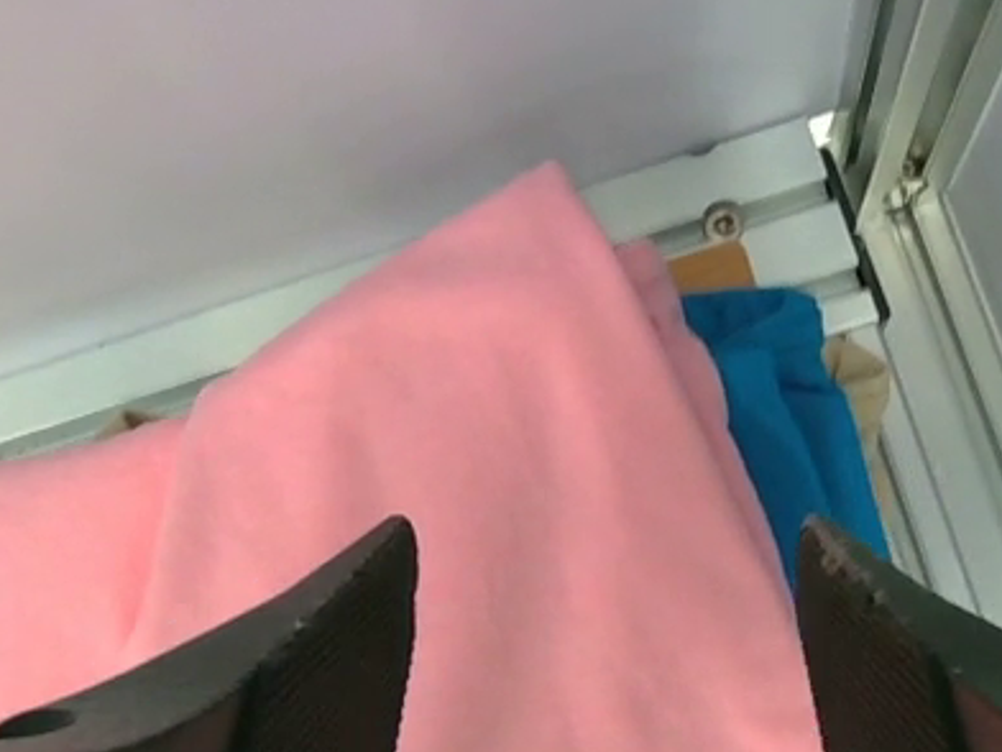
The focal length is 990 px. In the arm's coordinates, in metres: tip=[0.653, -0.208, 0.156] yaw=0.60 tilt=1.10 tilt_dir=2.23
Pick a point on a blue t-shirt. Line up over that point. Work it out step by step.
Blue t-shirt: pixel (793, 407)
Going straight down, the gripper lands at: (647, 581)
Gap right in the picture ~ 0.033 m
Gap up in the picture ~ 0.039 m
Picture right, in the arm's axes = (cos(yaw), sin(yaw)) = (cos(0.60), sin(0.60)) = (0.825, 0.565)
Picture up, in the arm's axes = (-sin(yaw), cos(yaw)) = (-0.565, 0.825)
Move = gap right * picture right + gap up * picture up = 0.033 * (0.825, 0.565) + 0.039 * (-0.565, 0.825) = (0.005, 0.051) m
Target = tip + move = (0.653, -0.208) + (0.005, 0.051) = (0.658, -0.157) m
Distance to move = sqrt(0.005**2 + 0.051**2) = 0.051 m
Lined up before moving (within 0.02 m)? 0.051 >= 0.02, so no
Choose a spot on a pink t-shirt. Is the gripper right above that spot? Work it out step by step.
Pink t-shirt: pixel (550, 727)
Going straight down, the gripper lands at: (647, 581)
Gap right in the picture ~ -0.020 m
Gap up in the picture ~ -0.030 m
Picture right, in the arm's axes = (cos(yaw), sin(yaw)) = (cos(0.60), sin(0.60)) = (0.825, 0.565)
Picture up, in the arm's axes = (-sin(yaw), cos(yaw)) = (-0.565, 0.825)
Move = gap right * picture right + gap up * picture up = -0.020 * (0.825, 0.565) + (-0.030) * (-0.565, 0.825) = (0.000, -0.036) m
Target = tip + move = (0.653, -0.208) + (0.000, -0.036) = (0.653, -0.244) m
Distance to move = sqrt(0.000**2 + (-0.036)**2) = 0.036 m
Lined up (within 0.02 m)? 0.036 >= 0.02, so no
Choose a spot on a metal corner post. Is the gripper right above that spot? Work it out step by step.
Metal corner post: pixel (934, 113)
Going straight down, the gripper lands at: (647, 581)
Gap right in the picture ~ 0.075 m
Gap up in the picture ~ 0.126 m
Picture right, in the arm's axes = (cos(yaw), sin(yaw)) = (cos(0.60), sin(0.60)) = (0.825, 0.565)
Picture up, in the arm's axes = (-sin(yaw), cos(yaw)) = (-0.565, 0.825)
Move = gap right * picture right + gap up * picture up = 0.075 * (0.825, 0.565) + 0.126 * (-0.565, 0.825) = (-0.009, 0.146) m
Target = tip + move = (0.653, -0.208) + (-0.009, 0.146) = (0.644, -0.062) m
Distance to move = sqrt((-0.009)**2 + 0.146**2) = 0.146 m
Lined up (within 0.02 m)? 0.146 >= 0.02, so no
